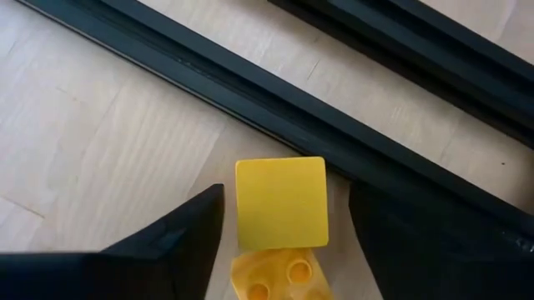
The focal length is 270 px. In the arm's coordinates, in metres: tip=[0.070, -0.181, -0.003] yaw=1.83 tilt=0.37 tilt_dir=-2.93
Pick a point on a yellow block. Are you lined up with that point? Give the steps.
Yellow block: pixel (280, 202)
Going straight down, the gripper lands at: (294, 196)
Offset right in the picture ≈ -0.006 m
Offset up in the picture ≈ 0.001 m
Picture right, in the arm's axes = (cos(yaw), sin(yaw)) = (cos(1.83), sin(1.83)) = (-0.256, 0.967)
Picture up, in the arm's axes = (-sin(yaw), cos(yaw)) = (-0.967, -0.256)
Move = offset right × picture right + offset up × picture up = -0.006 × (-0.256, 0.967) + 0.001 × (-0.967, -0.256) = (0.001, -0.006) m
Target = tip + move = (0.070, -0.181) + (0.001, -0.006) = (0.071, -0.187) m
Length of the move = √(0.001² + (-0.006)²) = 0.006 m
Lined up (within 0.02 m)? 0.006 < 0.02, so yes
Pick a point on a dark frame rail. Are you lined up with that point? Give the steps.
Dark frame rail: pixel (275, 108)
Going straight down, the gripper lands at: (294, 196)
Offset right in the picture ≈ -0.007 m
Offset up in the picture ≈ 0.035 m
Picture right, in the arm's axes = (cos(yaw), sin(yaw)) = (cos(1.83), sin(1.83)) = (-0.256, 0.967)
Picture up, in the arm's axes = (-sin(yaw), cos(yaw)) = (-0.967, -0.256)
Move = offset right × picture right + offset up × picture up = -0.007 × (-0.256, 0.967) + 0.035 × (-0.967, -0.256) = (-0.032, -0.016) m
Target = tip + move = (0.070, -0.181) + (-0.032, -0.016) = (0.038, -0.197) m
Length of the move = √((-0.032)² + (-0.016)²) = 0.036 m
Lined up (within 0.02 m)? 0.036 ≥ 0.02, so no
